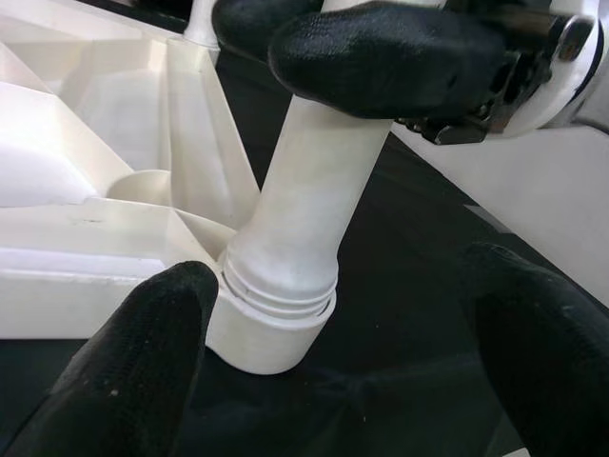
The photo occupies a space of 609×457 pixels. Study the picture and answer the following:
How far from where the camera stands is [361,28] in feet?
0.259

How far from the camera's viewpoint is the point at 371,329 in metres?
0.257

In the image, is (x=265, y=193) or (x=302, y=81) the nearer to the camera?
(x=302, y=81)

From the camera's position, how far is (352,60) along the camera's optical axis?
0.080 m

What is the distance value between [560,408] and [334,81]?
0.239 ft

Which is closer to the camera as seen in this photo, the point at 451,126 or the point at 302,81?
the point at 302,81

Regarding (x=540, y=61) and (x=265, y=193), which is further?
(x=265, y=193)

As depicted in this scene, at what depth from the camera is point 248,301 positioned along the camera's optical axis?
0.572 ft

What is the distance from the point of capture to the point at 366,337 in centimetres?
25.0

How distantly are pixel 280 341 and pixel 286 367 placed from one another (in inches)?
0.92

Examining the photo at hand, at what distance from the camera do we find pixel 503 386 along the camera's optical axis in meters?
0.077

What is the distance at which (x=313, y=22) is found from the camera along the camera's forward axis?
0.077 metres

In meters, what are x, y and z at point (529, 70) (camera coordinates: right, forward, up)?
(0.068, 0.116, 0.048)

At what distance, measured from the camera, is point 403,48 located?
0.281 ft

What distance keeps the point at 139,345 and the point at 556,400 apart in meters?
0.070

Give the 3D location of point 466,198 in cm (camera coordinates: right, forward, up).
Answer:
(24.6, 58.7, 4.6)

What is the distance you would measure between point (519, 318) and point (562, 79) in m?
0.089

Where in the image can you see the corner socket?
(271,328)
